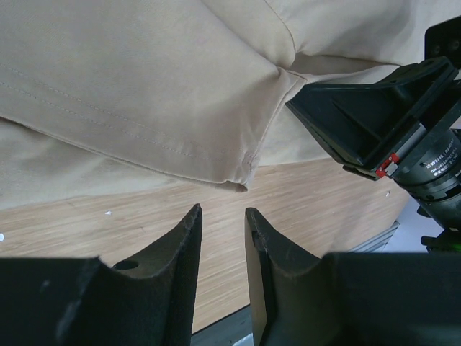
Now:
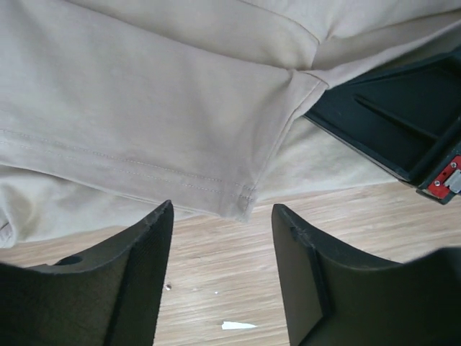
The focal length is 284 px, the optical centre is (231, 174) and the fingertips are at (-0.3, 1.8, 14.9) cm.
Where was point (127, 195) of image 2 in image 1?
[123, 160]
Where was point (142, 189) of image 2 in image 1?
[141, 155]
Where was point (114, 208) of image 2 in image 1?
[98, 174]
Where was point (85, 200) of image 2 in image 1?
[65, 162]
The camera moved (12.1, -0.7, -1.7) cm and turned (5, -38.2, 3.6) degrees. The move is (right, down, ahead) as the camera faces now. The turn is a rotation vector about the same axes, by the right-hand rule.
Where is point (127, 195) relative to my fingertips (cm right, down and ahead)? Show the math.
Match in image 1: (123, 160)
Lens distortion: small
Corrected for the turn = (123, 160) rotated by (-5, 38.2, -3.6) degrees = (320, 186)
Parallax in x = 320 - 127 = 193 px
Pixels from centre = 320 - 231 = 89 px
Depth = (focal length * move right - pixels from centre * move ahead) / parallax = (284 * 12.1 - 89 * (-1.7)) / 193 = (3436.4 - (-151.3)) / 193 = 3587.7 / 193 = 18.6 cm
Right of the camera = (x - centre x) * depth / focal length = (127 - 231) * 18.6 / 284 = -6.8 cm
Down from the camera = (y - centre y) * depth / focal length = (195 - 174) * 18.6 / 284 = 1.4 cm
From the fingertips = (right, down, depth) - fingertips = (-6.8, 1.4, 18.6) - (-0.3, 1.8, 14.9) = (-6.5, -0.4, 3.7) cm
Would the fingertips close on that exact spot? no
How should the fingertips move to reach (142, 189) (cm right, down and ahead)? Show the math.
Match in image 1: (141, 155)
Lens distortion: small
Corrected for the turn = (141, 155) rotated by (-5, 38.2, -3.6) degrees = (338, 180)
Parallax in x = 338 - 142 = 196 px
Pixels from centre = 338 - 231 = 107 px
Depth = (focal length * move right - pixels from centre * move ahead) / parallax = (284 * 12.1 - 107 * (-1.7)) / 196 = (3436.4 - (-181.9)) / 196 = 3618.3 / 196 = 18.5 cm
Right of the camera = (x - centre x) * depth / focal length = (142 - 231) * 18.5 / 284 = -5.8 cm
Down from the camera = (y - centre y) * depth / focal length = (189 - 174) * 18.5 / 284 = 1.0 cm
From the fingertips = (right, down, depth) - fingertips = (-5.8, 1.0, 18.5) - (-0.3, 1.8, 14.9) = (-5.5, -0.8, 3.6) cm
Would the fingertips close on that exact spot? no
